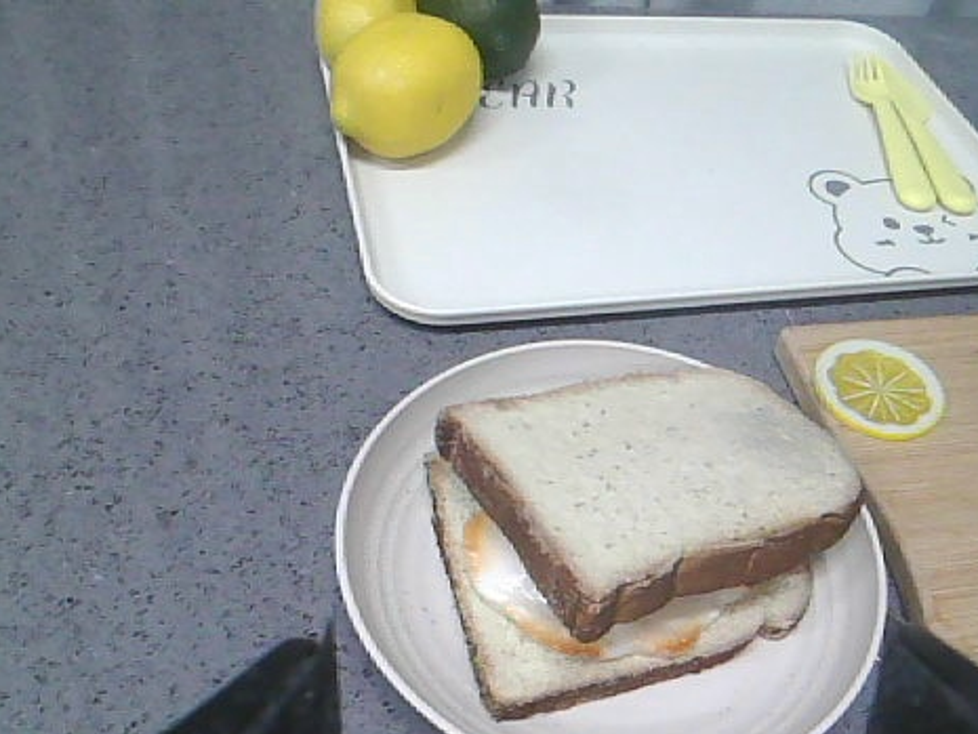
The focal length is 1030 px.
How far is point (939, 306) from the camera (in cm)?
53.6
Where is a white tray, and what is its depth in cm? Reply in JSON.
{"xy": [667, 162], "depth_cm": 58.7}
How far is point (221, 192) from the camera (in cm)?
50.3
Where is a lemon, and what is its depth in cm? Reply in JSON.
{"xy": [404, 85], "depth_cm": 50.2}
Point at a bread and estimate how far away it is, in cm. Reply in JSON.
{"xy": [638, 493], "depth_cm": 34.9}
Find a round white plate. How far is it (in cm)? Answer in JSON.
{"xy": [709, 730], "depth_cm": 35.1}
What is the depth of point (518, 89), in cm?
60.5
